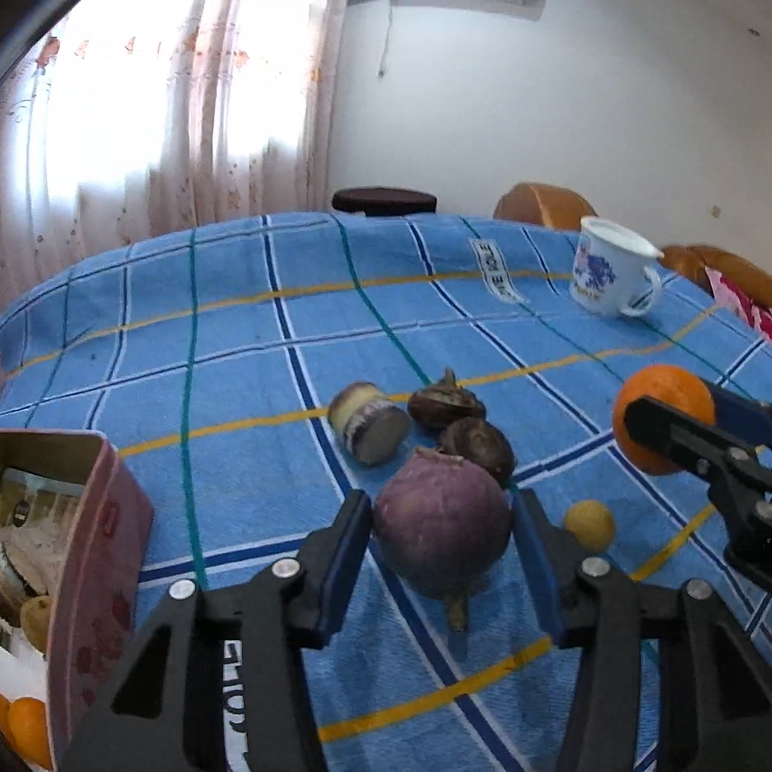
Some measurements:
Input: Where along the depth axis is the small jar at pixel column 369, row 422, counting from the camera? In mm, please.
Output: 166
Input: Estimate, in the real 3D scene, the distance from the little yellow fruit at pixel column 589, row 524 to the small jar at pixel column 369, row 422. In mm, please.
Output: 112
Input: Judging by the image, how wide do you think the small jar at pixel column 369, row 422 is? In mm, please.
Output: 42
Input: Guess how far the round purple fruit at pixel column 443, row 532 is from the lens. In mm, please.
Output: 105
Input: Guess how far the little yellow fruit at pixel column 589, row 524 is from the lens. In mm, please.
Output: 148
